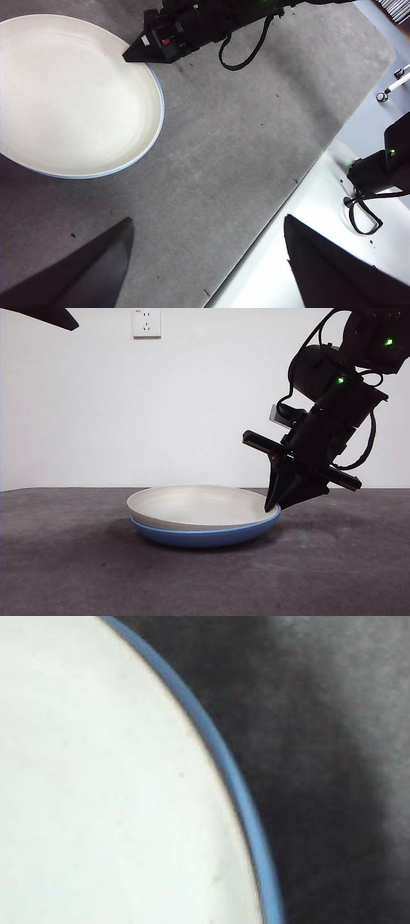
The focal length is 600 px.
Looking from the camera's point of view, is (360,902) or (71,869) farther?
(71,869)

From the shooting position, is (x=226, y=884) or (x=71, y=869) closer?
(x=226, y=884)

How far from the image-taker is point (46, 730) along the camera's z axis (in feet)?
0.532

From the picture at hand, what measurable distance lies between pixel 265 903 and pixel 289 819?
4.0 cm

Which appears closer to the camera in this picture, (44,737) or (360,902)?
(360,902)

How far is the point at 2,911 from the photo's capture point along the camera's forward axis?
0.164m

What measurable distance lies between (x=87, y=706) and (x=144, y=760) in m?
0.021

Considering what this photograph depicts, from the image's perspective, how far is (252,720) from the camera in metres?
0.161

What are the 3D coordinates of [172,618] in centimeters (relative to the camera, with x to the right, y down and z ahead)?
(-0.9, -4.3, 18.1)

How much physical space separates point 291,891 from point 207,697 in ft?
0.193

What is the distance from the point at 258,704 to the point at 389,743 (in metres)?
0.037

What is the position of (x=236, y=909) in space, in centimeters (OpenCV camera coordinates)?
(0.7, 3.1, 13.0)

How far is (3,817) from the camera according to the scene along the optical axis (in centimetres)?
16.7

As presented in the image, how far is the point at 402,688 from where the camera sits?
14.4cm

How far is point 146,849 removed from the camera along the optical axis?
147 mm

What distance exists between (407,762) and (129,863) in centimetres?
7.1

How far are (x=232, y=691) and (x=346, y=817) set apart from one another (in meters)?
0.048

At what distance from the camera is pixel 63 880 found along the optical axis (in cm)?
15.8

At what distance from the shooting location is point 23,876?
163 mm

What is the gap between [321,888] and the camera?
0.142 metres

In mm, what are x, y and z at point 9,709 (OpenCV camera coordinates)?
(-50, -15, 167)
